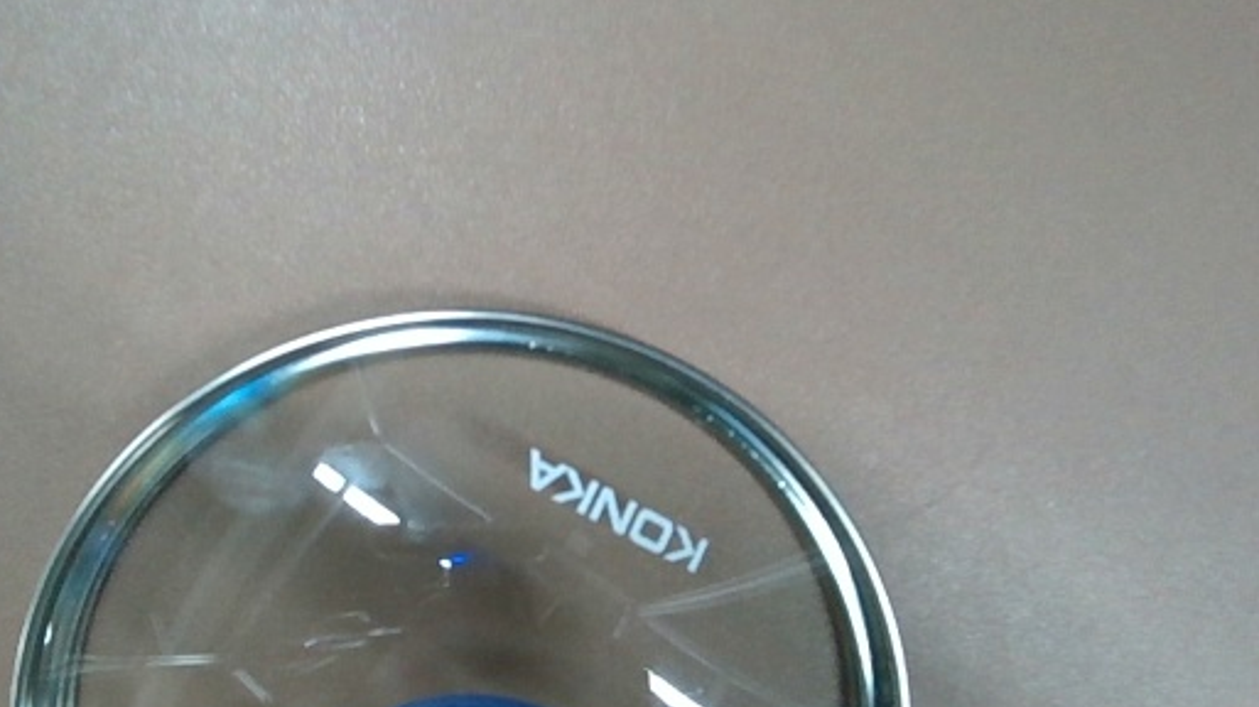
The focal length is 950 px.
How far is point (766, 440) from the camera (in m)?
0.182
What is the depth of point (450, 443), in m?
0.179
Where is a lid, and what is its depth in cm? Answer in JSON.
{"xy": [420, 506], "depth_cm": 18.1}
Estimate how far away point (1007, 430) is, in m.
0.186
